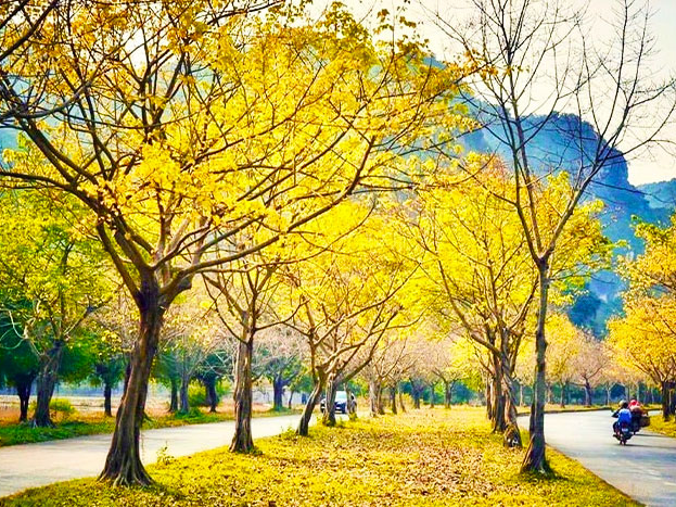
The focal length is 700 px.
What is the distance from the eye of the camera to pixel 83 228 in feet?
40.4

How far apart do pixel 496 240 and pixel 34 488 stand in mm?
14183

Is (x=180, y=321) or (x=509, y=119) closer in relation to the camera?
(x=509, y=119)

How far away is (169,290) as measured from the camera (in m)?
12.2

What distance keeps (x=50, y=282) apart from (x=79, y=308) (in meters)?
4.42

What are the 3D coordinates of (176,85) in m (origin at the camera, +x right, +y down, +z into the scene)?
(-3.04, -3.16, 13.21)

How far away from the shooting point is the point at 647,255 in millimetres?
29901

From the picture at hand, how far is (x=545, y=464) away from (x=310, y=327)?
11.5 m

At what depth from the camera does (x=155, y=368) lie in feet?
132

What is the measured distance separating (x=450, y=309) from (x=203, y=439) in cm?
978

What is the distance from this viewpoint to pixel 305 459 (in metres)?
17.0

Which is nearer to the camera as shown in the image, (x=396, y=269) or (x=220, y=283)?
(x=220, y=283)

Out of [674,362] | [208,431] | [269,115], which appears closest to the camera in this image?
[269,115]

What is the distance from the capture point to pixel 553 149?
19442 mm

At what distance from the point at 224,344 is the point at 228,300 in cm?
2617

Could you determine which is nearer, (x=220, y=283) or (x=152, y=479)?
(x=152, y=479)

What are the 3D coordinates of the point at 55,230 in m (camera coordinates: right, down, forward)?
(-9.65, -0.78, 24.05)

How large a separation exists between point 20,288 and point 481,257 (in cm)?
1508

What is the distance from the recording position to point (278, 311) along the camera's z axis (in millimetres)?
31857

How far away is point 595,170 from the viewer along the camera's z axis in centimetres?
1450

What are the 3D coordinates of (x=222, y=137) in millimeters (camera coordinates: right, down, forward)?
(-1636, -1651, 9999)

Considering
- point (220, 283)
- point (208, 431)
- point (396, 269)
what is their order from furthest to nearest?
point (208, 431) → point (396, 269) → point (220, 283)

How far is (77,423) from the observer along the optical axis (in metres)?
26.4
